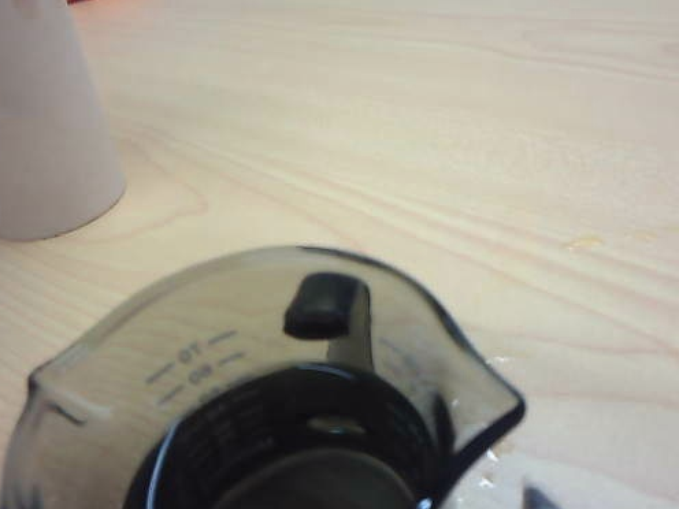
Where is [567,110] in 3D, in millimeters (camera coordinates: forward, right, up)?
(248, 90, 57)

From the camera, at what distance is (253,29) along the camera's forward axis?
0.395 meters

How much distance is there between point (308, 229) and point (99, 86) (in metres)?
0.213

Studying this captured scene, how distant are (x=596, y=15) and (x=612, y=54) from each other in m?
0.051

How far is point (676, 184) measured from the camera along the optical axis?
199mm

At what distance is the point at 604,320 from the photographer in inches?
6.25

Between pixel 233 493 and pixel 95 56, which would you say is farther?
pixel 95 56

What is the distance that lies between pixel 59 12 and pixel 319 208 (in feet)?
0.352

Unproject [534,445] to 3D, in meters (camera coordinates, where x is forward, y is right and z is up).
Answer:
(0.134, 0.042, -0.041)

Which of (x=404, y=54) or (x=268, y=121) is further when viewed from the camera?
(x=404, y=54)

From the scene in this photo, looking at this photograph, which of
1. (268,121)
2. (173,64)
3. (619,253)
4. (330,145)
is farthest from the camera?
(173,64)

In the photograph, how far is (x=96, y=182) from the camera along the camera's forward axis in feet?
0.778

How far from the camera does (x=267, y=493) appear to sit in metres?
0.130

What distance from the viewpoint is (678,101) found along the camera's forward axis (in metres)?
0.239

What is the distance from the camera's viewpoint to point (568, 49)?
0.961 ft

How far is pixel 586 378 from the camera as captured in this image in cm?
14.6

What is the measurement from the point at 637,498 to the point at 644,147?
13.8cm

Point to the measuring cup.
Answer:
[259,382]
